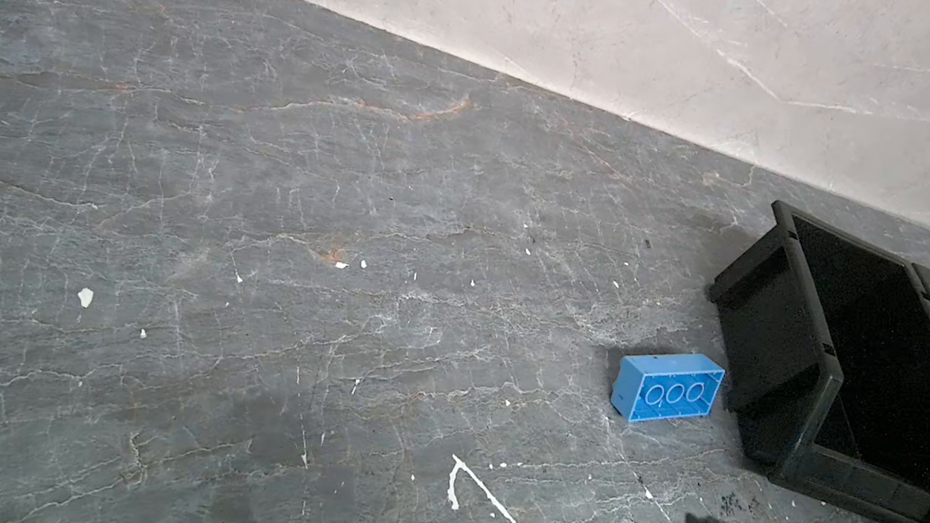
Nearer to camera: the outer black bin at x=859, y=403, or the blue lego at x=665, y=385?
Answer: The blue lego is nearer the lens.
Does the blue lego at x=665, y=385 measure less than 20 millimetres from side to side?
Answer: No
